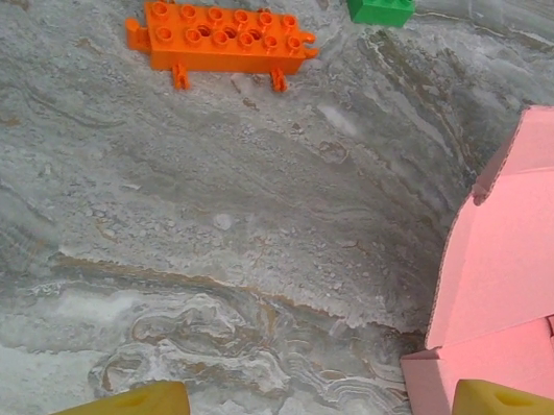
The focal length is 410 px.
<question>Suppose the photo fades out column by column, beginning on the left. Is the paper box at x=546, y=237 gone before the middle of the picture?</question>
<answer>No.</answer>
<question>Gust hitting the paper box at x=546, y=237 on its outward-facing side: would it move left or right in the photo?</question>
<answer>Left.</answer>
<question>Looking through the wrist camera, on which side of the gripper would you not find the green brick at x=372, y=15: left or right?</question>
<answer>Left.</answer>
